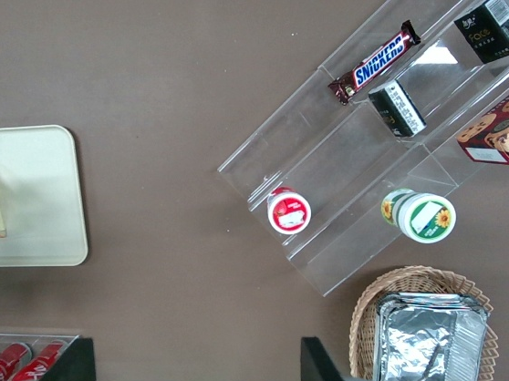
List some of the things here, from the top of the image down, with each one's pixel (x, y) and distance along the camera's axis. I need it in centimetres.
chocolate bar: [347, 85], 49.6 cm
small black box: [390, 100], 41.5 cm
clear acrylic shelf: [344, 160], 59.3 cm
white plastic cup: [288, 212], 42.3 cm
white plastic cup: [424, 218], 36.7 cm

